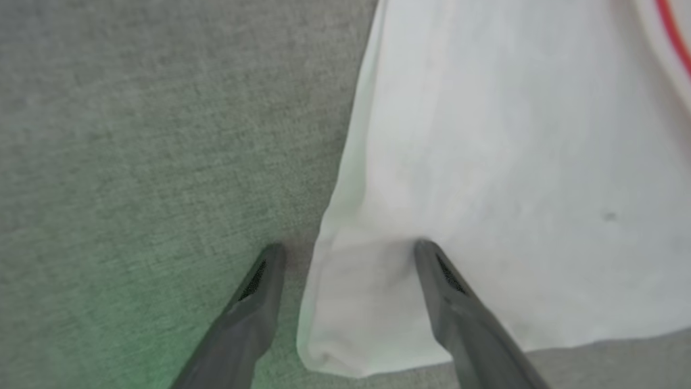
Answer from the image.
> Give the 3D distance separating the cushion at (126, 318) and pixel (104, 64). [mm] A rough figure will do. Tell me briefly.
My estimate is 63 mm.
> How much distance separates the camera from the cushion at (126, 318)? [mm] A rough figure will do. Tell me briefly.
Estimated at 84 mm.
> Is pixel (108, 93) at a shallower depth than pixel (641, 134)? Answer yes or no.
Yes
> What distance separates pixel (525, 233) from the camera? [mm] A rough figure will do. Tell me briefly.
Roughly 100 mm.
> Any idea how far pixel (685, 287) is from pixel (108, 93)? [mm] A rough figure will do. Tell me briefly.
About 201 mm apart.
